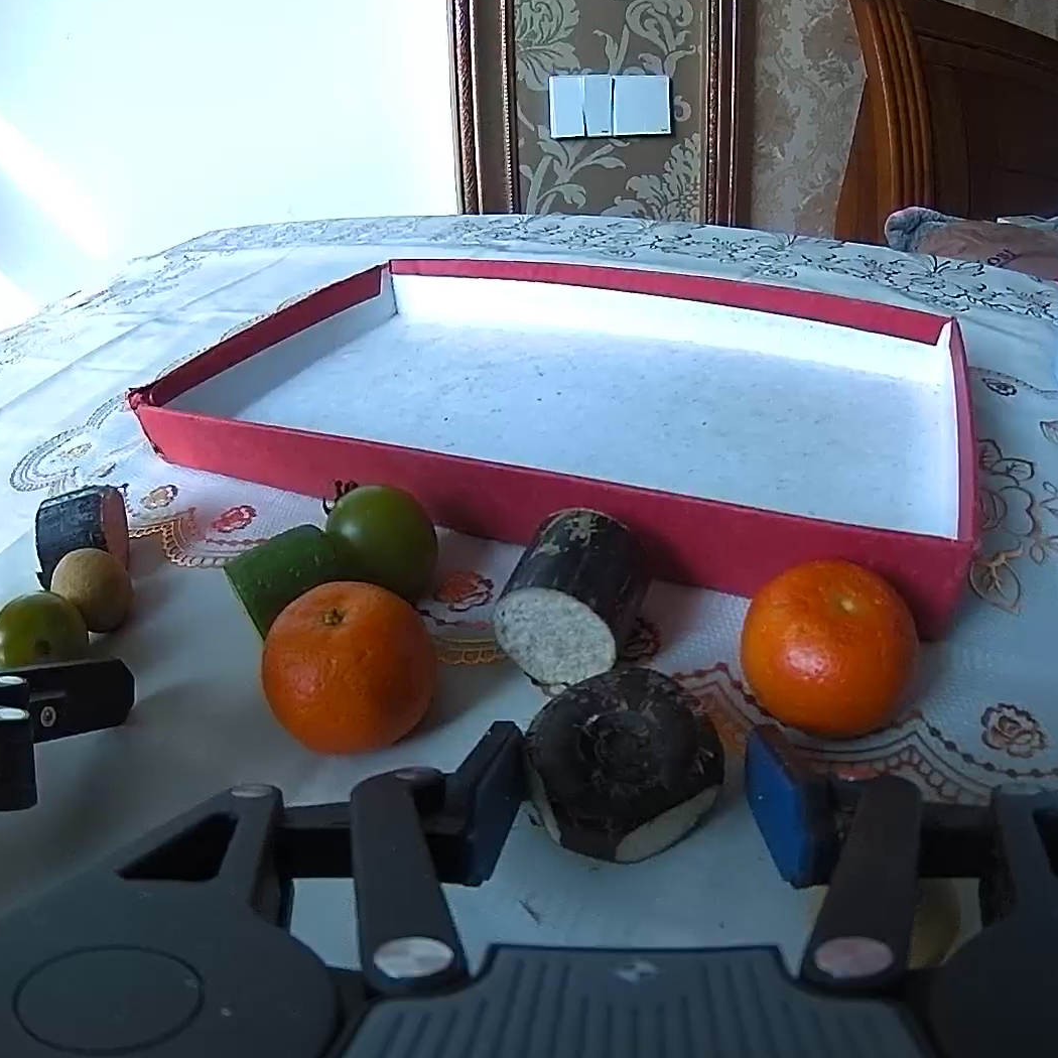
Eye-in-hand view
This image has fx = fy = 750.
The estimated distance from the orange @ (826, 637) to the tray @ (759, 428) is 5.8 inches.
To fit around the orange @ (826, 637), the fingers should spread 1.6 inches.
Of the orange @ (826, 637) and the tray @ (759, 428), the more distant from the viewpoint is the tray.
